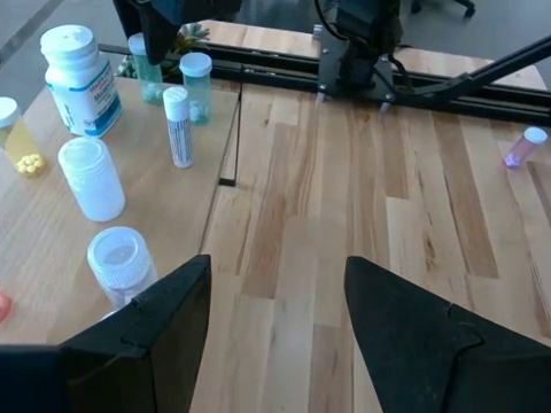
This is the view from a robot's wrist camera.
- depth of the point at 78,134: 32.7 cm
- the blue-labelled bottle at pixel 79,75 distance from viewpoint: 28.5 cm
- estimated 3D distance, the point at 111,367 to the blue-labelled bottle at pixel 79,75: 30.7 cm
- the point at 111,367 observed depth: 4.0 cm
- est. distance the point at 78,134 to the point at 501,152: 59.5 cm
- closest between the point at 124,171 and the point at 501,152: the point at 124,171
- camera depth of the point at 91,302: 24.3 cm
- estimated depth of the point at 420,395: 7.3 cm
